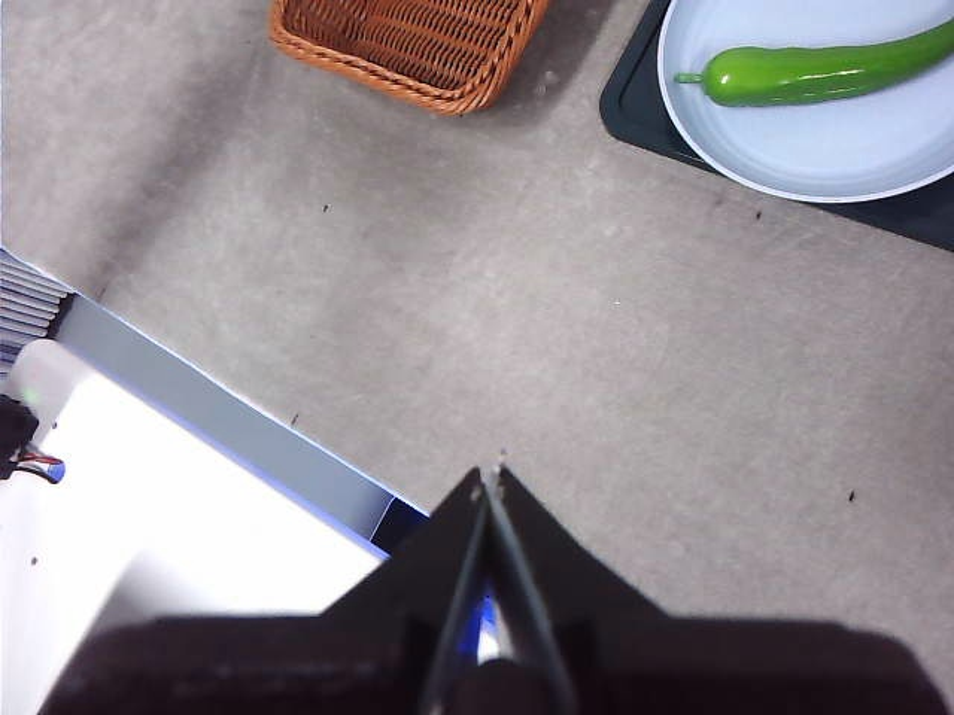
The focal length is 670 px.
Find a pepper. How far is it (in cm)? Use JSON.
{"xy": [743, 75], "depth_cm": 37.9}
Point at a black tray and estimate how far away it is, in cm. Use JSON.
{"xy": [918, 215], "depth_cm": 36.4}
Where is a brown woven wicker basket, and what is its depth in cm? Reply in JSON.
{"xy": [441, 55], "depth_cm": 48.0}
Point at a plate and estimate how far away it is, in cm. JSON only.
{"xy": [880, 145], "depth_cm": 37.6}
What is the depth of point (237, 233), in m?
0.521
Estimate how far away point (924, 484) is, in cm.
34.2
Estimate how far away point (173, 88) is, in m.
0.576
